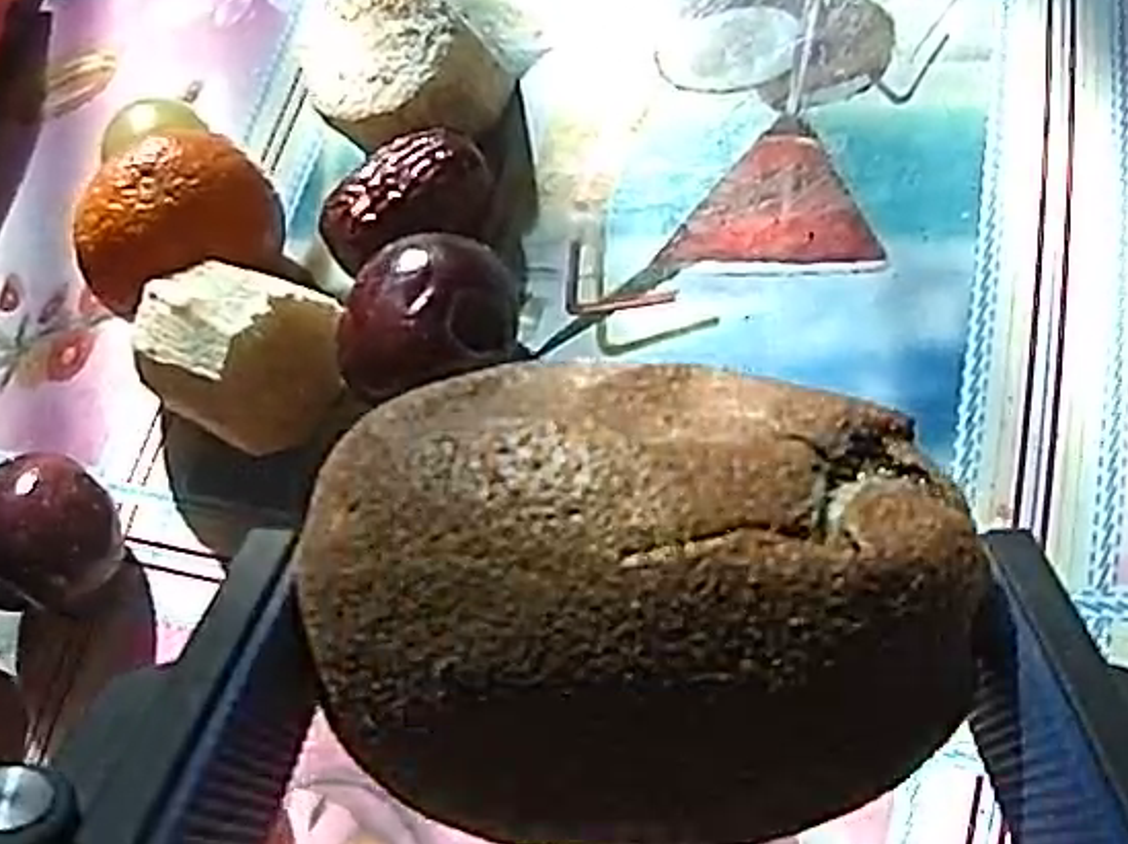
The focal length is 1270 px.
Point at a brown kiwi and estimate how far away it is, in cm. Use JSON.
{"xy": [640, 602], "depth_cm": 9.8}
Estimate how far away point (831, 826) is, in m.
0.138
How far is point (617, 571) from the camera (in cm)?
9.9
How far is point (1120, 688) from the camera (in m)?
0.089
